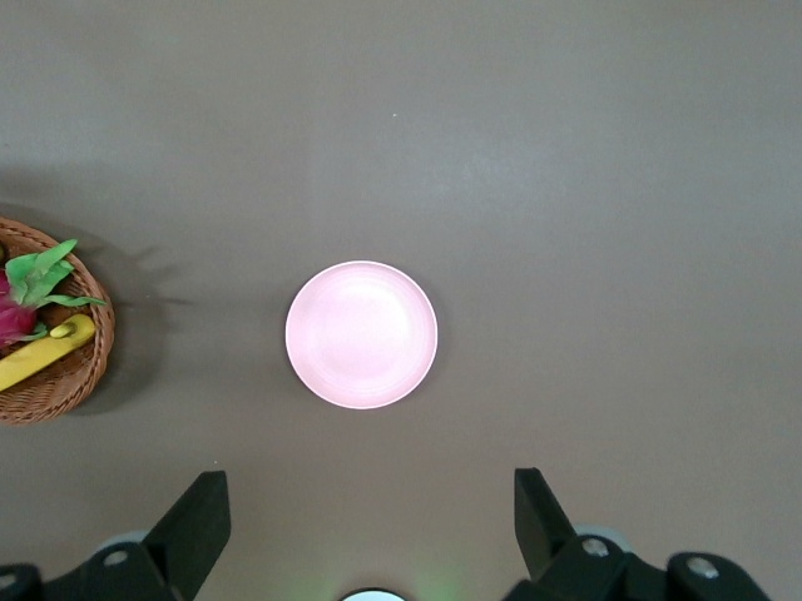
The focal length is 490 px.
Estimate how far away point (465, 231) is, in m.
0.640
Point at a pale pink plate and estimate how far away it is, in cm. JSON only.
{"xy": [361, 333], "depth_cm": 64.8}
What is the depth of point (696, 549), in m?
0.725
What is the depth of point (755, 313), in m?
0.673
